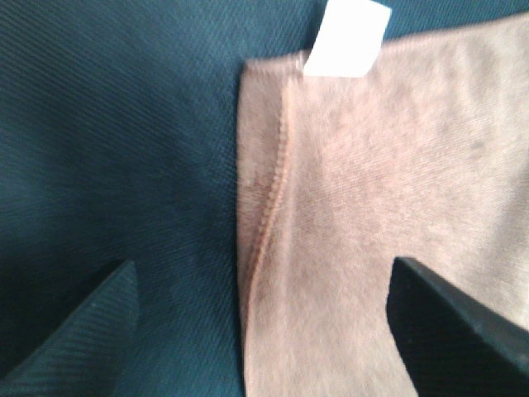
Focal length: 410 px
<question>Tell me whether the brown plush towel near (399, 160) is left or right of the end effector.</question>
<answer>right</answer>
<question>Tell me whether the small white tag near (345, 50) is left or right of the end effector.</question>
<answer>right</answer>
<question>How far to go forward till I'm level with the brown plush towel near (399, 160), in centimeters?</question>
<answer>6.7 cm</answer>
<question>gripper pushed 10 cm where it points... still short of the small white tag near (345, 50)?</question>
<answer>no</answer>
